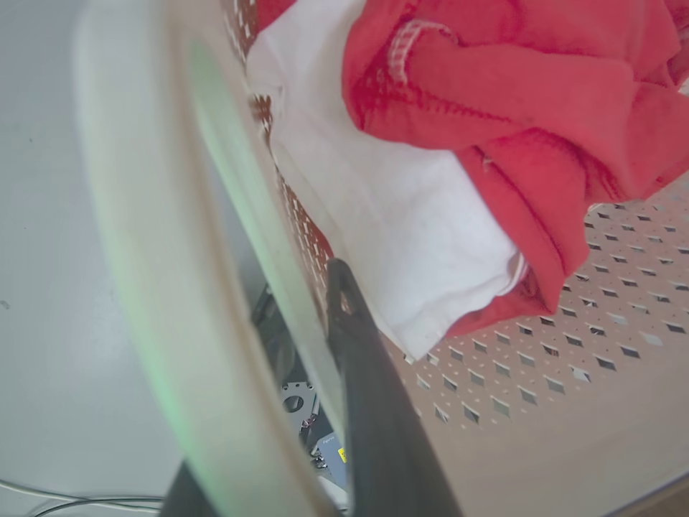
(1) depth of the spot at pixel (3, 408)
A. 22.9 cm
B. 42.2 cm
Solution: B. 42.2 cm
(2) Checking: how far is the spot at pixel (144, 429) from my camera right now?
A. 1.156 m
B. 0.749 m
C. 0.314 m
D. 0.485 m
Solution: D. 0.485 m
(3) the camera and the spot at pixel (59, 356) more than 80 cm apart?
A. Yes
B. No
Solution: B. No
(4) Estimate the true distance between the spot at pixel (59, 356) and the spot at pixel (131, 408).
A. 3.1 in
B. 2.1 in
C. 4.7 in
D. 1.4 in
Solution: C. 4.7 in
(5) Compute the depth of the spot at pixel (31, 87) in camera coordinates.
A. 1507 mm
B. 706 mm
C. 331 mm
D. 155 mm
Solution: C. 331 mm
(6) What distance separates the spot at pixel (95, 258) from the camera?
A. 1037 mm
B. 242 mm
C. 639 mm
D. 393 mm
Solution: D. 393 mm
